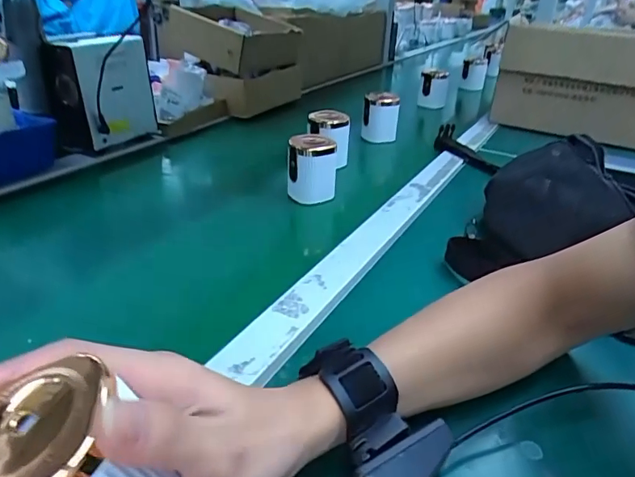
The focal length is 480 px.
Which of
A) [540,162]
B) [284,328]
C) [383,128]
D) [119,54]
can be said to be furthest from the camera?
[383,128]

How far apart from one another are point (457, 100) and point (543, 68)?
394mm

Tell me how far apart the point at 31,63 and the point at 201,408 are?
623 millimetres

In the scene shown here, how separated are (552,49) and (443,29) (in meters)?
1.646

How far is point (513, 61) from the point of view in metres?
0.881

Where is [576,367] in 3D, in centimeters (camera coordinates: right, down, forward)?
(21.0, 10.4, 39.0)

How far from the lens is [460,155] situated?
0.759 metres

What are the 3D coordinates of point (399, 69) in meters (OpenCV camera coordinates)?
(0.302, -0.624, 1.774)

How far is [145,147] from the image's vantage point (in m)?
0.730

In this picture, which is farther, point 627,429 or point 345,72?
point 345,72

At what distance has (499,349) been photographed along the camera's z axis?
1.012ft

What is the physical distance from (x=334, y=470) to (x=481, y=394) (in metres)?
0.118

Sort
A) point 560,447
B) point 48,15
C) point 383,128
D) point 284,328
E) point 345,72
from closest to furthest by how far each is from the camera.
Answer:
point 560,447
point 284,328
point 383,128
point 48,15
point 345,72

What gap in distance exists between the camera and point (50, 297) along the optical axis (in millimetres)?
676

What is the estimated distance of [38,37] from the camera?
0.624 meters

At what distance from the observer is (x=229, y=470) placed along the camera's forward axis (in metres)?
0.188

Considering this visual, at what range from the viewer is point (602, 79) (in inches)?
32.52

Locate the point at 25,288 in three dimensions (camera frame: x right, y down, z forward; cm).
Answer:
(-39.8, 6.8, 65.5)

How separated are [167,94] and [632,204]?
2.285ft

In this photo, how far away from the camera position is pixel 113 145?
0.691m

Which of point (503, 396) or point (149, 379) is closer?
point (149, 379)

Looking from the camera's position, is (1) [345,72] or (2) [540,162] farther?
(1) [345,72]

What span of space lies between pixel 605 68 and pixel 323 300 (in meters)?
0.721
